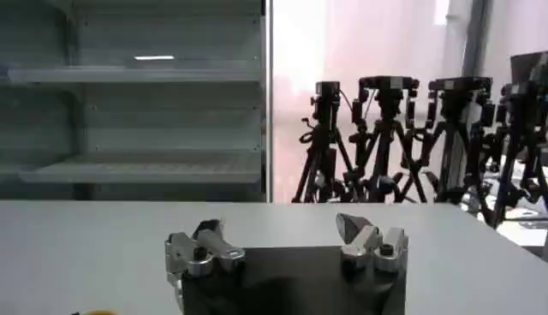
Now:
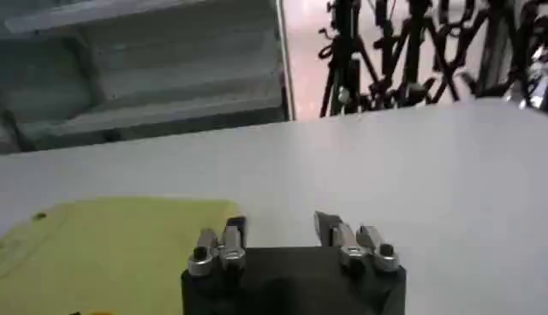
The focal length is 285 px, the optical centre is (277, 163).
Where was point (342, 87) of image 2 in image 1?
[318, 171]
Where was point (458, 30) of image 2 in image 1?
[422, 135]
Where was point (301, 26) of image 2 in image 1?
[287, 114]
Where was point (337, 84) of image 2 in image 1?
[315, 168]
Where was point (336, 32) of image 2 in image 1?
[317, 123]
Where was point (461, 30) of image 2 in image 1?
[425, 135]
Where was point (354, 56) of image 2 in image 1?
[331, 146]
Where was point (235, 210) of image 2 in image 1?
hidden
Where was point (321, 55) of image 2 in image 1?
[302, 140]
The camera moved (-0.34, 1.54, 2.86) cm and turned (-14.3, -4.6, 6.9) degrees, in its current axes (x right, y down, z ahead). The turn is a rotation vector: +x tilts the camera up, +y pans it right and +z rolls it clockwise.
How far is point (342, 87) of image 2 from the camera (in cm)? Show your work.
In image 1: (318, 171)
Lens distortion: small
With the camera's turn undone = (318, 171) rotated by (14.3, 4.6, -6.9) degrees = (339, 92)
Shift in y = 92 - 87 = 5 px, too small to triangulate
Depth by eye ~ 105.2 cm
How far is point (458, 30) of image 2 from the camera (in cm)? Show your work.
In image 1: (422, 135)
Lens distortion: small
With the camera's turn undone = (422, 135) rotated by (14.3, 4.6, -6.9) degrees = (454, 35)
Shift in y = 35 - 30 = 5 px, too small to triangulate
Depth by eye ~ 113.1 cm
